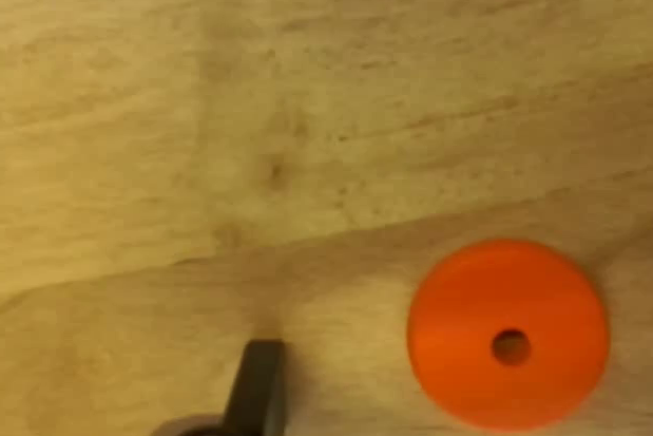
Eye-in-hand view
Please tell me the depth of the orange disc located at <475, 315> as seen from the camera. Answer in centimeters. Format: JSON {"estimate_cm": 14.0}
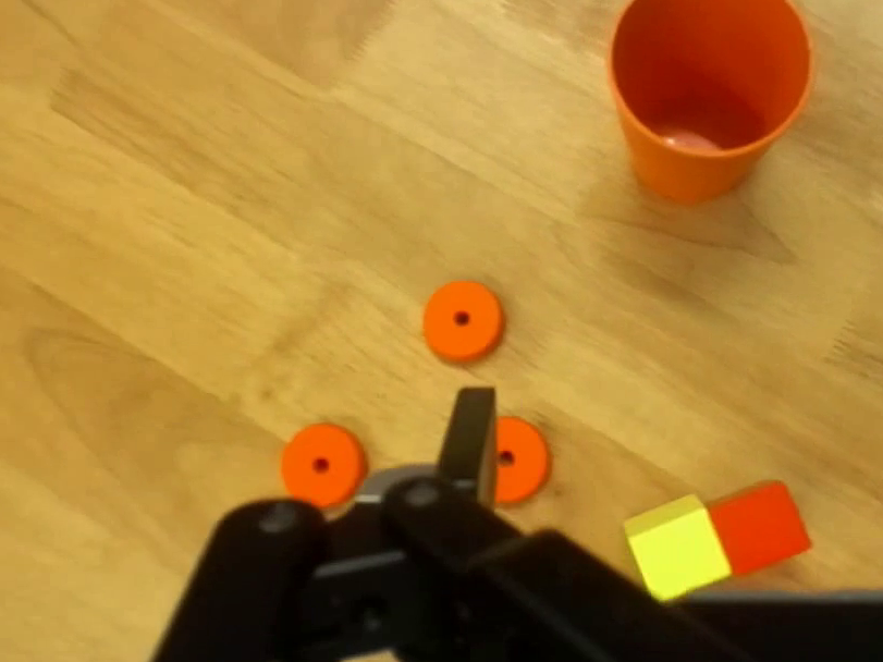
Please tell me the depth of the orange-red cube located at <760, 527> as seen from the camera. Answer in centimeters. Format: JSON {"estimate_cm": 31.9}
